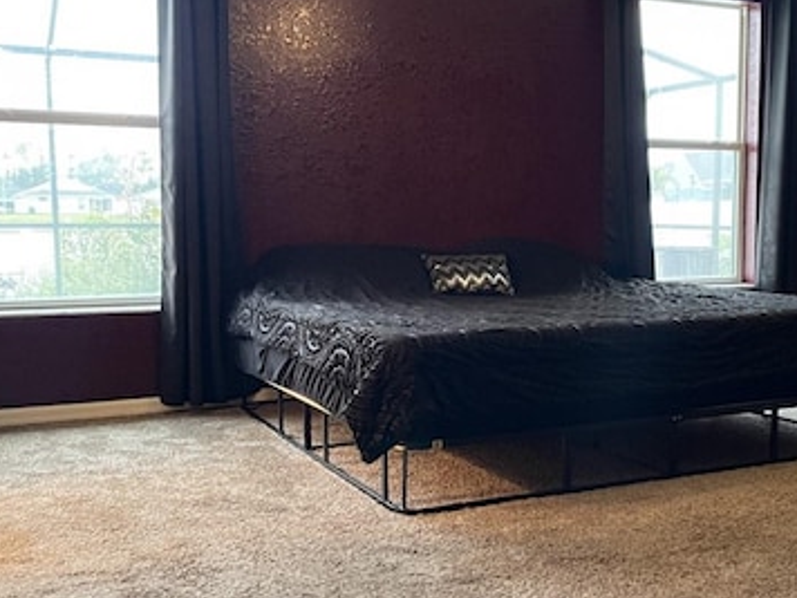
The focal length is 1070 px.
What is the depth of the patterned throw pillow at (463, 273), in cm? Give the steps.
Opposite edges: (428, 275), (511, 273)
Physical size ~ 37.0 cm
Apparent size = sqrt((511 - 428)**2 + (275 - 273)**2) = 83 px
Distance = focal length * physical size / apparent size = 1070 * 37.0 / 83 = 477.0 cm
